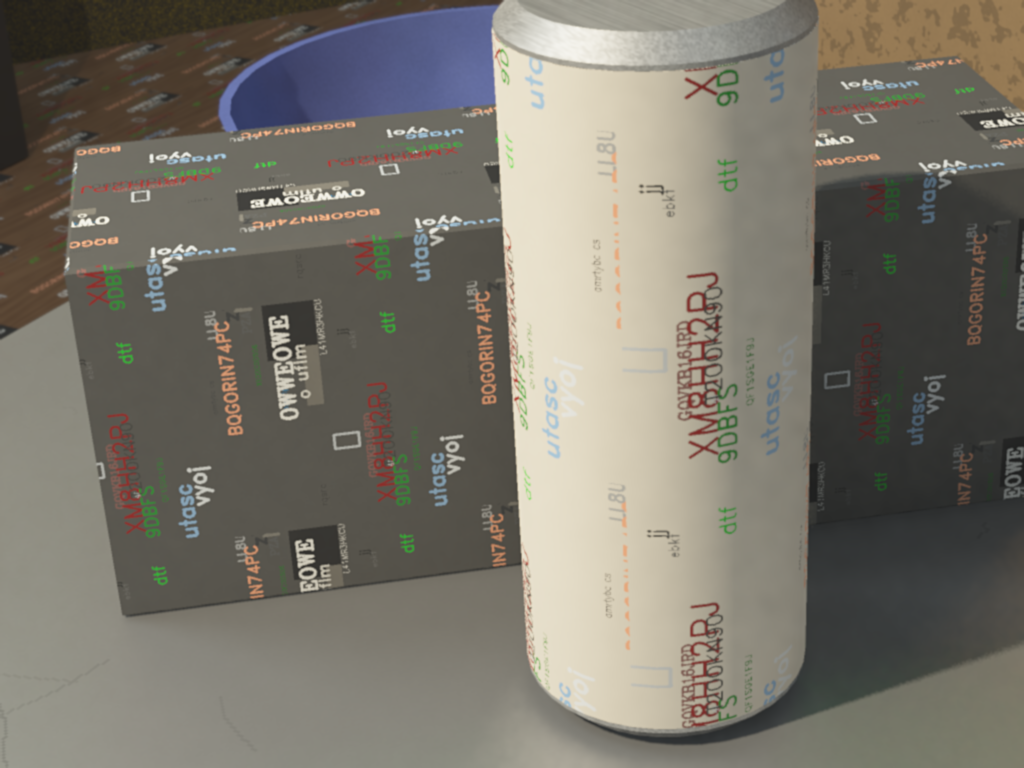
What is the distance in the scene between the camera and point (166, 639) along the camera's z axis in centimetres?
40.3

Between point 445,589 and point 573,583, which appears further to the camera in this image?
point 445,589

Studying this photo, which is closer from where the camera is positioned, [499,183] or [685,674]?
[685,674]

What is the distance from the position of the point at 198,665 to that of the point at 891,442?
0.151 meters

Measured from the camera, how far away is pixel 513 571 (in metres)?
0.419

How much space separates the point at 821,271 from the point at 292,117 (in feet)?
0.734

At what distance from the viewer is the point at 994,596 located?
1.319 feet

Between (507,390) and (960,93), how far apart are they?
12.2 centimetres

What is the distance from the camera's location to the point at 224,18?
293.0 cm

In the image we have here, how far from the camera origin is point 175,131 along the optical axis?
255.0cm

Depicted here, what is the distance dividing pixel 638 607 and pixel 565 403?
0.131ft

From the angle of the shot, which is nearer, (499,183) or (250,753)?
(250,753)

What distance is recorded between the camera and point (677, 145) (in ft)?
1.014

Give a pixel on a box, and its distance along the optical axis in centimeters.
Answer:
(379, 339), 39.1 centimeters

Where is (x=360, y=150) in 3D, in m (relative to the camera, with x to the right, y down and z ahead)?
(-0.032, -0.049, 0.422)

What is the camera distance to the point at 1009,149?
1.327 feet

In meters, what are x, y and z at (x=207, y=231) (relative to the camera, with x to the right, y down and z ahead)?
(-0.059, -0.030, 0.388)

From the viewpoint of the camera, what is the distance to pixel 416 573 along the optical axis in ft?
1.369
